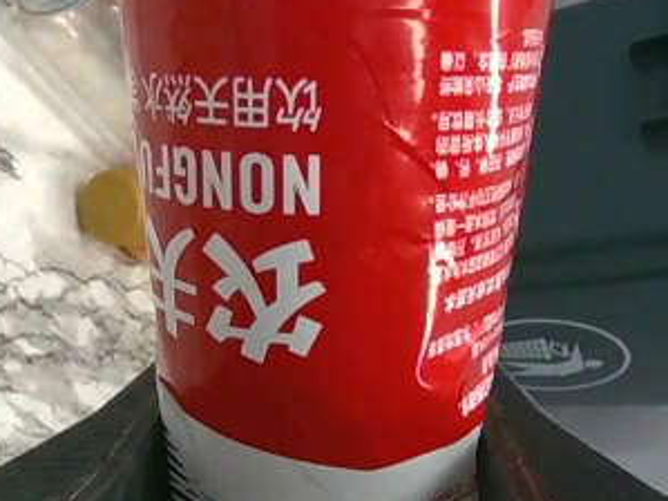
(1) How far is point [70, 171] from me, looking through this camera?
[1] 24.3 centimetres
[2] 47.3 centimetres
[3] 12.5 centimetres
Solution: 2
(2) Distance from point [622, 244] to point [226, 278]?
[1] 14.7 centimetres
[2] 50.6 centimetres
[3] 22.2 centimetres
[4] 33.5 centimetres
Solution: 2
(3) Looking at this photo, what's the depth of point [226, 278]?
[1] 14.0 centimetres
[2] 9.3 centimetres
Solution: 2
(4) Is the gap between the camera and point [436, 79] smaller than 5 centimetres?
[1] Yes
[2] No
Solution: 2
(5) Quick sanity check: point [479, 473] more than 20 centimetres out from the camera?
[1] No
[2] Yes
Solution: 1
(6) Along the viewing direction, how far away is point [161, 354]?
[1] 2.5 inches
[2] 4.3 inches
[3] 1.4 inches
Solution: 2
